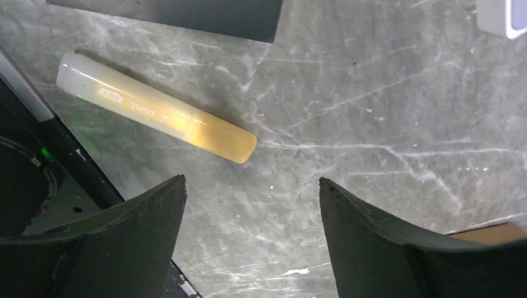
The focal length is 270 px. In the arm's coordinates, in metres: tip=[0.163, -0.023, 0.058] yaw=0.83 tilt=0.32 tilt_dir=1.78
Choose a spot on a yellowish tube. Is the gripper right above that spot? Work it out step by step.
Yellowish tube: pixel (88, 80)
Going straight down, the gripper lands at: (242, 141)
Offset right in the picture ≈ -0.081 m
Offset up in the picture ≈ 0.048 m
Picture right, in the arm's axes = (cos(yaw), sin(yaw)) = (cos(0.83), sin(0.83)) = (0.675, 0.738)
Picture up, in the arm's axes = (-sin(yaw), cos(yaw)) = (-0.738, 0.675)
Move = offset right × picture right + offset up × picture up = -0.081 × (0.675, 0.738) + 0.048 × (-0.738, 0.675) = (-0.090, -0.027) m
New position = tip + move = (0.163, -0.023) + (-0.090, -0.027) = (0.073, -0.050) m
Length of the move = √((-0.090)² + (-0.027)²) = 0.094 m
Lined up (within 0.02 m)? 0.094 ≥ 0.02, so no
